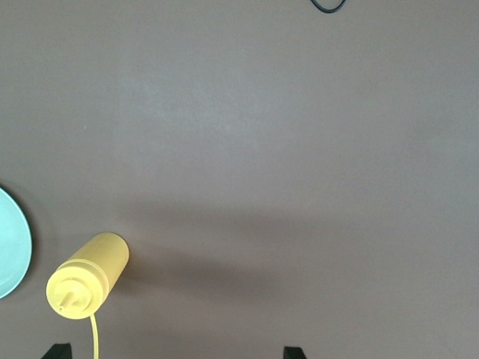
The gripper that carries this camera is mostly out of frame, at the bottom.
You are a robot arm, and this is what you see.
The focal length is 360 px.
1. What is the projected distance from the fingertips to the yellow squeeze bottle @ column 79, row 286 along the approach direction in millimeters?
216 millimeters
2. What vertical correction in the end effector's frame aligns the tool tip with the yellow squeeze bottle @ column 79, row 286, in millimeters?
32 millimeters down
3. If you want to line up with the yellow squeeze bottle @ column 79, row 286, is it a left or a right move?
left
